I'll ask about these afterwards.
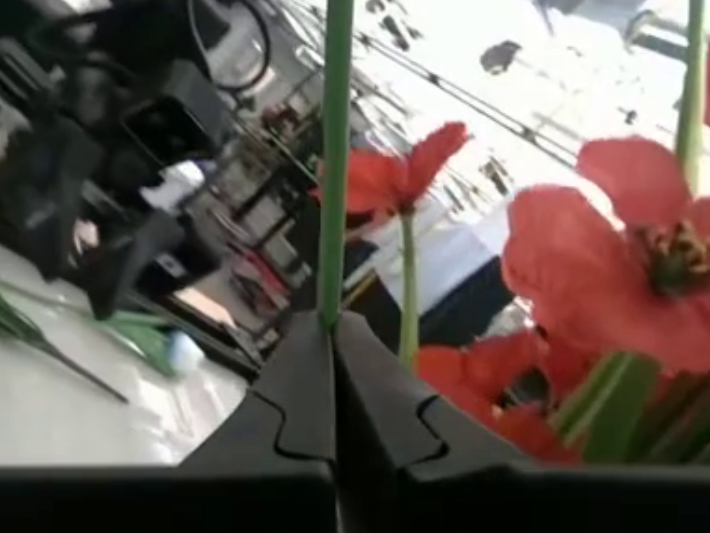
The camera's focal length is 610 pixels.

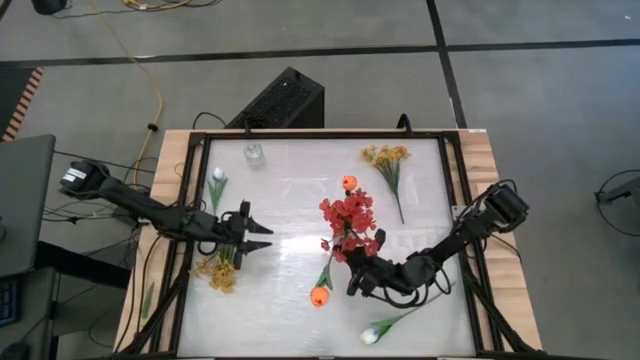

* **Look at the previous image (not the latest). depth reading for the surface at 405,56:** 487 cm
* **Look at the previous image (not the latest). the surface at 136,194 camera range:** 34 cm
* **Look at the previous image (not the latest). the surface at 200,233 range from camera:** 38 cm
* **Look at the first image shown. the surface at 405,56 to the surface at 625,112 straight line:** 164 cm
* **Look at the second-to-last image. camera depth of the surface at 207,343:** 72 cm
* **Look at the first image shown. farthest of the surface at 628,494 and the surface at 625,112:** The surface at 625,112
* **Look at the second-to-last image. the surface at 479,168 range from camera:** 475 cm
